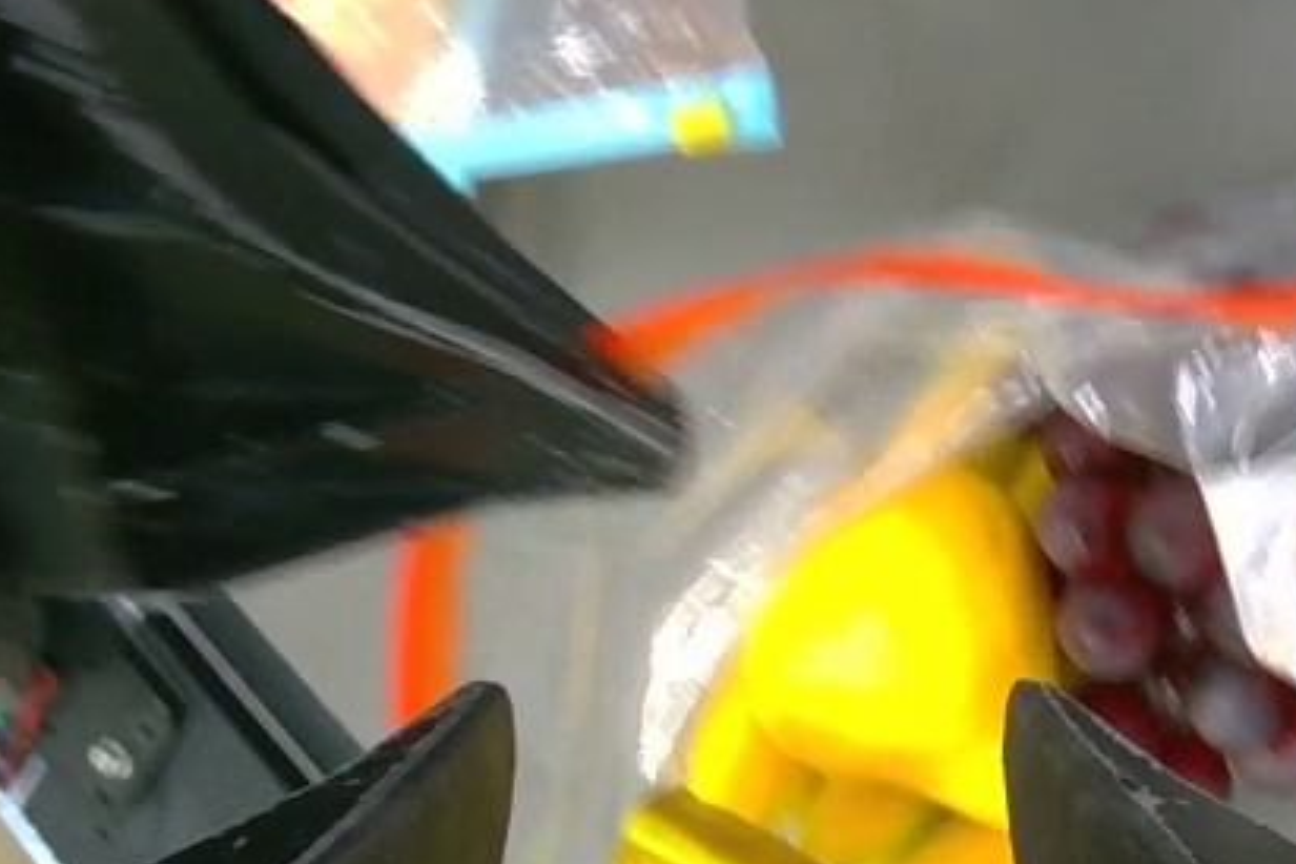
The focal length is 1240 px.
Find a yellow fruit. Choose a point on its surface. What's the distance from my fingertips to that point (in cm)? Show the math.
Where the fingertips would meet: at (757, 705), depth: about 14.9 cm
Yellow fruit: at (897, 635), depth: about 26.7 cm
Ahead = object depth - fingertip depth = 26.7 - 14.9 = 11.8 cm
Right of the fingertips: about 2.7 cm
Down from the fingertips: about 0.1 cm
Distance = sqrt(ahead^2 + right^2 + down^2) = sqrt(11.8^2 + 2.7^2 + 0.1^2) = 12.1 cm
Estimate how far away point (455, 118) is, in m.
0.33
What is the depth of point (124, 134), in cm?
10.7
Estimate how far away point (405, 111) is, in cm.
33.8
